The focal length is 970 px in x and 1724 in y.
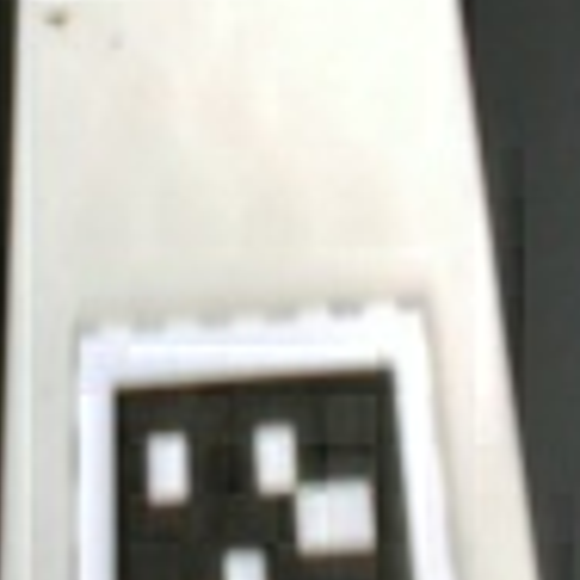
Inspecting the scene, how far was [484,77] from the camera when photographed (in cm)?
15.6

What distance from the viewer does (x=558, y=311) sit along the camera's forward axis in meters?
0.146

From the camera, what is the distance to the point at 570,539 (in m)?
0.138

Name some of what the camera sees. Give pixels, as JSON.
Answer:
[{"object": "white stool leg", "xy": [243, 299]}]

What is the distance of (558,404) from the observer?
143 mm
